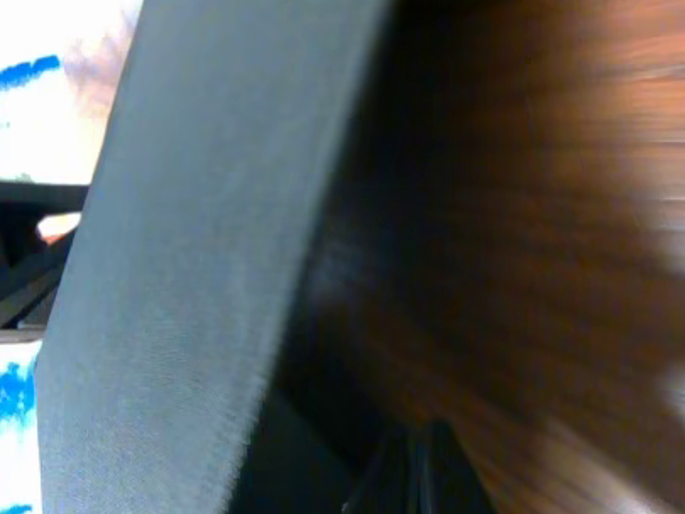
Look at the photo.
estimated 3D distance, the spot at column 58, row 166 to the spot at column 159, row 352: 1.120 m
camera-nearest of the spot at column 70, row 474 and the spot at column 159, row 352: the spot at column 159, row 352
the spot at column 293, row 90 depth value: 0.081 m
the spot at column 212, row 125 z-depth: 0.114 m
